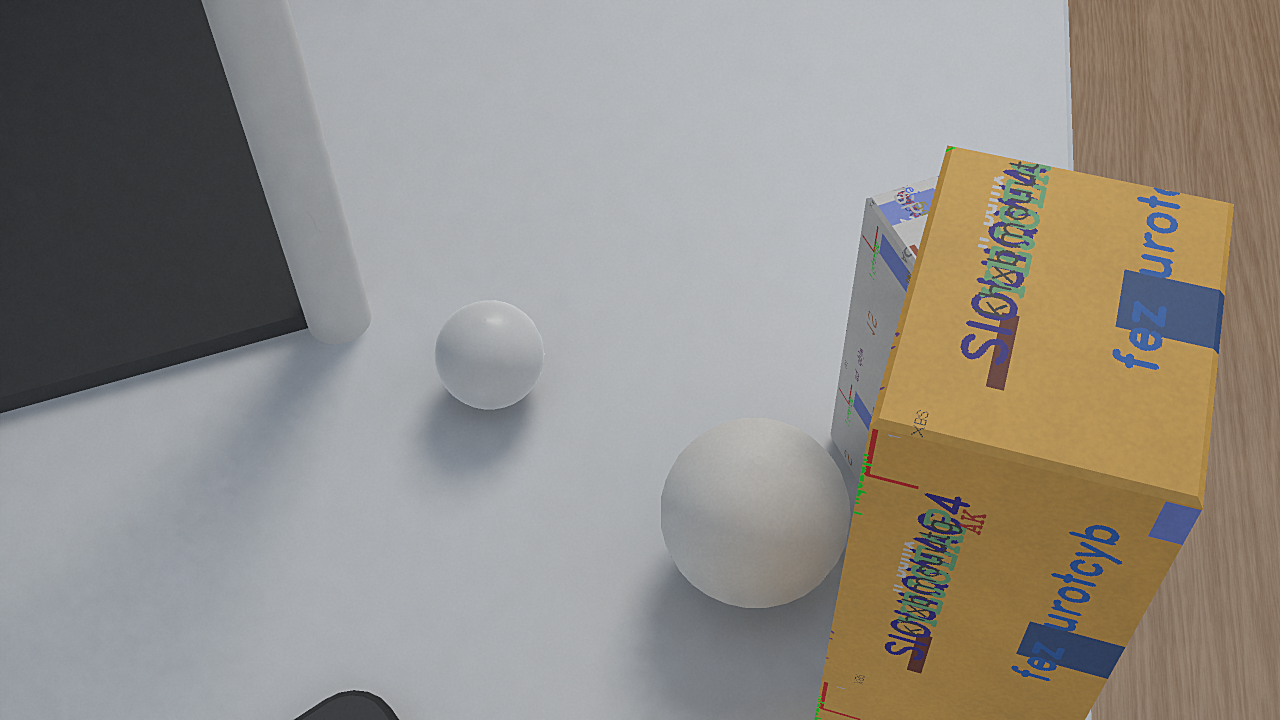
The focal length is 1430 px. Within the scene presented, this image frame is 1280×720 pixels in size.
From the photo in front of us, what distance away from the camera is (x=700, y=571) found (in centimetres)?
31.1

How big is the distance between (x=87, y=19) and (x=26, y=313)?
0.402 feet

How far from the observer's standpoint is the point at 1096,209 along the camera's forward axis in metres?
0.175

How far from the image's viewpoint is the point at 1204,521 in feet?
3.707

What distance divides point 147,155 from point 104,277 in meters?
0.047

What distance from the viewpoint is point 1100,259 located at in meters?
0.170

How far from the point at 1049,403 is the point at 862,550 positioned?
0.107 ft

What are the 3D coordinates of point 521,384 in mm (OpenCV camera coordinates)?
(-29, 6, 354)

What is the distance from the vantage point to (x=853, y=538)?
0.578ft

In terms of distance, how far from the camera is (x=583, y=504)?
1.151 ft

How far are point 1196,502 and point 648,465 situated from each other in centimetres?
21.5

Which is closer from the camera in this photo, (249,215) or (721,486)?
(721,486)

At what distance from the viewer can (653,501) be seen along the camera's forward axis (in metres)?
0.351

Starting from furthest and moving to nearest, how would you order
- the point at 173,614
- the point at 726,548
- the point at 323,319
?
1. the point at 323,319
2. the point at 173,614
3. the point at 726,548

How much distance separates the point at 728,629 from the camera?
32.9cm

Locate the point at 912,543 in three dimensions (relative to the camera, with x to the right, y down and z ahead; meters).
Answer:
(0.033, 0.022, 0.173)

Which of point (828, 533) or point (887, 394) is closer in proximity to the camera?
point (887, 394)

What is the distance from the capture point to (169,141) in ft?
1.388

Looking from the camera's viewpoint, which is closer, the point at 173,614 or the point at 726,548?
the point at 726,548

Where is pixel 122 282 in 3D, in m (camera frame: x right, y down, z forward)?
(-0.141, -0.021, 0.390)

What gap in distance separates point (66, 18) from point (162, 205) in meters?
0.096

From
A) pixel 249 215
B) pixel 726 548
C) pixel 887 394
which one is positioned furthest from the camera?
pixel 249 215

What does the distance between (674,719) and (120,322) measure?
0.183 m
